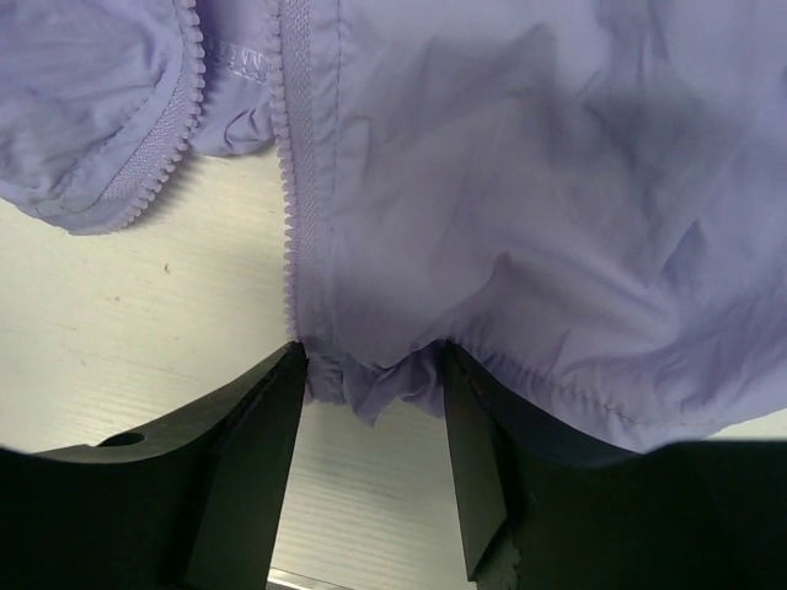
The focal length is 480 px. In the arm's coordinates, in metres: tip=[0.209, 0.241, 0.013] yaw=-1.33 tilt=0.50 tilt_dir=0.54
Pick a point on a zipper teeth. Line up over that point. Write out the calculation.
Zipper teeth: at (279, 119)
Spot straight below the gripper: (373, 355)
Offset right in the image ≈ -0.019 m
Offset up in the image ≈ 0.070 m
Image right, in the arm's axes = (cos(yaw), sin(yaw)) = (cos(-1.33), sin(-1.33)) = (0.238, -0.971)
Image up, in the arm's axes = (-sin(yaw), cos(yaw)) = (0.971, 0.238)
Move = offset right · image right + offset up · image up = -0.019 · (0.238, -0.971) + 0.070 · (0.971, 0.238) = (0.063, 0.035) m
Goal = tip + move = (0.209, 0.241) + (0.063, 0.035) = (0.272, 0.276) m
Distance to move = √(0.063² + 0.035²) = 0.072 m
Lined up before moving (within 0.02 m)? 0.072 ≥ 0.02, so no
